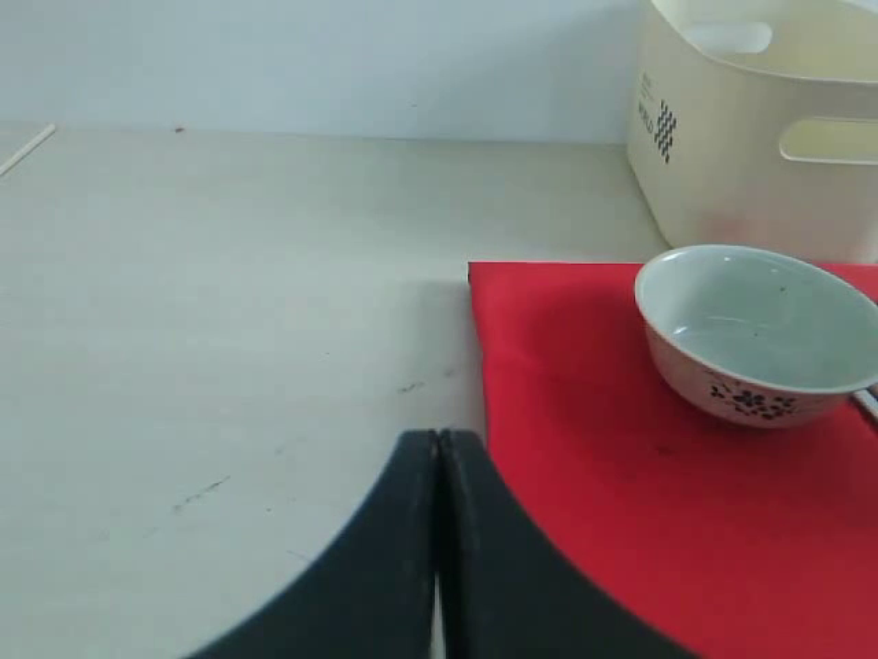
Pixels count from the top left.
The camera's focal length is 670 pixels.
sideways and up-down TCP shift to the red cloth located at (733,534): 131 millimeters to the right, 133 millimeters down
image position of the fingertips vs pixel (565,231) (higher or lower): lower
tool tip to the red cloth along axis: 147 millimeters
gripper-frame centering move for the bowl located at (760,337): 187 millimeters to the right, 88 millimeters down
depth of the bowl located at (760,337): 396 millimeters
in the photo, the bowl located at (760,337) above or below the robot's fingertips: above
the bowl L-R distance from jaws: 187 millimeters to the right
